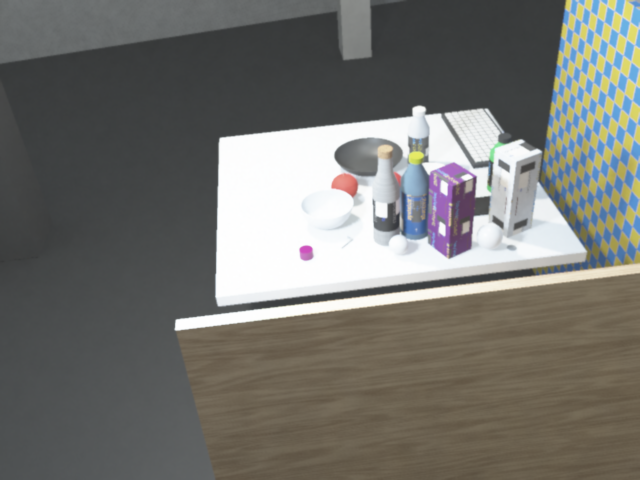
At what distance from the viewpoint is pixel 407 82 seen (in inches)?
146.11

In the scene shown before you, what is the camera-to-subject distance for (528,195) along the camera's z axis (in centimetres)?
148.5

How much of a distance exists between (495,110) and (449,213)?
7.005 ft

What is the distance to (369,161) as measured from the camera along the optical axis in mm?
1830

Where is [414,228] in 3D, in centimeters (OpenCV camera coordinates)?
(21.0, -2.5, 152.5)

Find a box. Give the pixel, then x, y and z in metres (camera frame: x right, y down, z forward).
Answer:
(514, 187), at (0.410, -0.111, 1.450)

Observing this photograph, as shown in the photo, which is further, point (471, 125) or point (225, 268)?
point (471, 125)

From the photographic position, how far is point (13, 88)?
4.02 metres

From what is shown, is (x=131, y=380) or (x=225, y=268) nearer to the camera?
(x=225, y=268)

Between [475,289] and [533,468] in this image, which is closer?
[475,289]

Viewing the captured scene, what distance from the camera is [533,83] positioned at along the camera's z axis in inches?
141.53

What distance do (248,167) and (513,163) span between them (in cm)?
73.7

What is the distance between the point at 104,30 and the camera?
4.41 m

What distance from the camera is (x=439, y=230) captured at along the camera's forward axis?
146.9 centimetres

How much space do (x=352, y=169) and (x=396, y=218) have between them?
0.34 meters

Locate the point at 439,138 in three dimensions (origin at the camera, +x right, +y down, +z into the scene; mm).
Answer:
(332, -282, 1913)

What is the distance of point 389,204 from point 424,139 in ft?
1.09

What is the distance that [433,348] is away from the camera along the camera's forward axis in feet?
3.46
